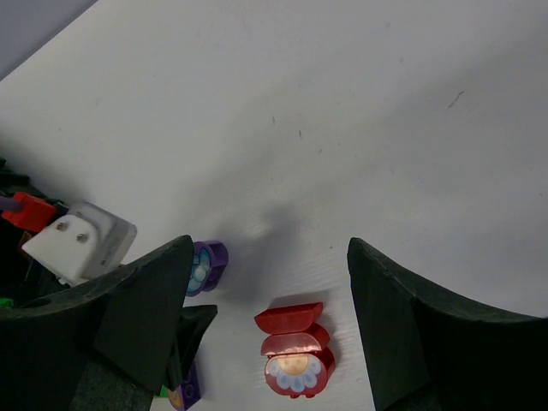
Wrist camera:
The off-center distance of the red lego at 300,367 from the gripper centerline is 24 millimetres right.
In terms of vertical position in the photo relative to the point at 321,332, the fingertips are further up.
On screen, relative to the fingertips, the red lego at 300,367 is lower.
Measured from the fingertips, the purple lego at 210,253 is 221 millimetres away.
